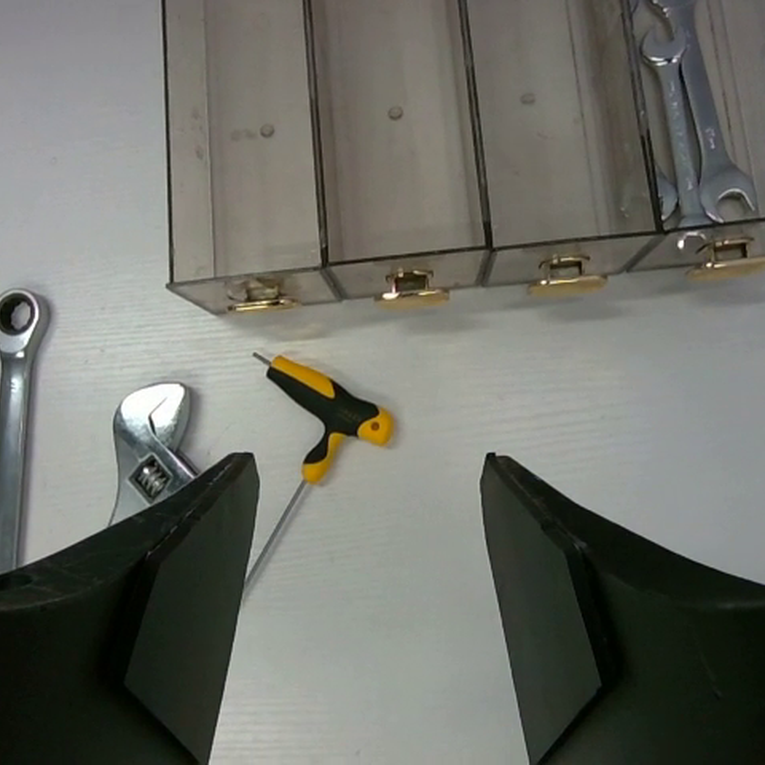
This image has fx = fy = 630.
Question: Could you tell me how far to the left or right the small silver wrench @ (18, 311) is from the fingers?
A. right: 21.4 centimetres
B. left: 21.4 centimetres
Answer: B. left: 21.4 centimetres

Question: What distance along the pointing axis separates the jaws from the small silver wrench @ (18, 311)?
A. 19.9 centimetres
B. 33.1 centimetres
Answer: A. 19.9 centimetres

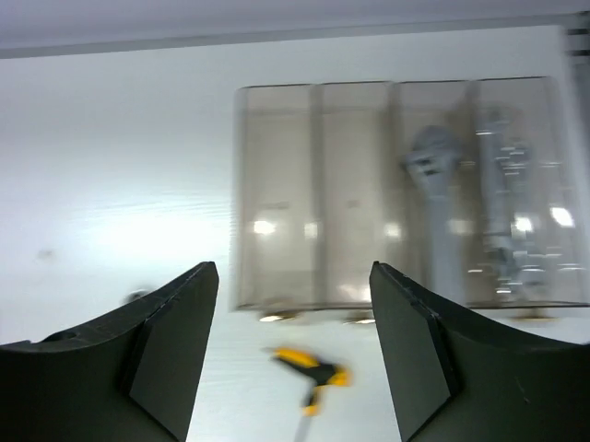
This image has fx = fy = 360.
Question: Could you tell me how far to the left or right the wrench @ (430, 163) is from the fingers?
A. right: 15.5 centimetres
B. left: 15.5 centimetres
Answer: A. right: 15.5 centimetres

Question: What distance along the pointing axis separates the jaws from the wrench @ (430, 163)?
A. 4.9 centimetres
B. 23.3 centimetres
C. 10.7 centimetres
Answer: B. 23.3 centimetres

